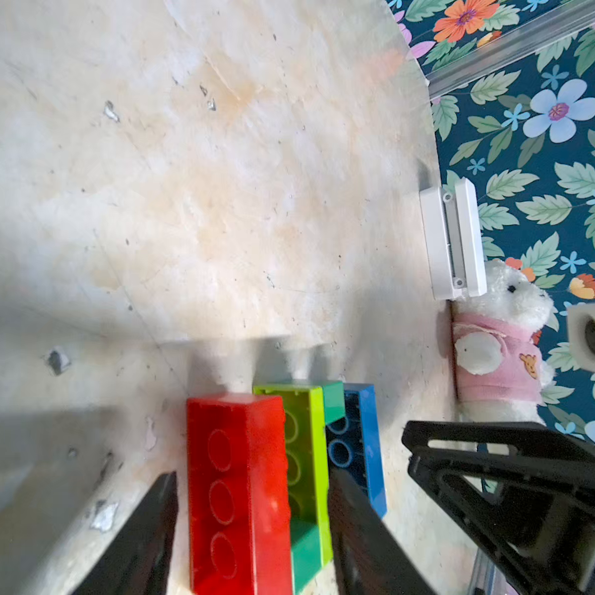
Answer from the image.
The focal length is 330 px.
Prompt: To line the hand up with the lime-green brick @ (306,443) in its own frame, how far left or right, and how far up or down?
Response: Right: 2.0 cm and down: 2.3 cm.

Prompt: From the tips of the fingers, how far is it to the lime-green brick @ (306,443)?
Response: 4.6 cm.

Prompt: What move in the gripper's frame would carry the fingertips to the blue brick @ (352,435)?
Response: Right: 4.7 cm, down: 4.3 cm and forward: 5.7 cm.

